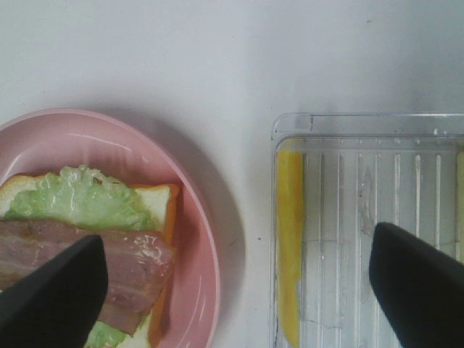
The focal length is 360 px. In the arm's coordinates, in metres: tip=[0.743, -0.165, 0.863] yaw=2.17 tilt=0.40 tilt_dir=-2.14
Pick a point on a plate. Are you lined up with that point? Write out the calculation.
Plate: pixel (40, 141)
Going straight down, the gripper lands at: (257, 208)
Error right in the image ≈ -0.150 m
Error up in the image ≈ 0.044 m
Image right, in the arm's axes = (cos(yaw), sin(yaw)) = (cos(2.17), sin(2.17)) = (-0.564, 0.826)
Image up, in the arm's axes = (-sin(yaw), cos(yaw)) = (-0.826, -0.564)
Move = error right × image right + error up × image up = -0.150 × (-0.564, 0.826) + 0.044 × (-0.826, -0.564) = (0.048, -0.149) m
Target = tip + move = (0.743, -0.165) + (0.048, -0.149) = (0.791, -0.314) m
Length of the move = √(0.048² + (-0.149)²) = 0.157 m
Lined up (within 0.02 m)? 0.157 ≥ 0.02, so no
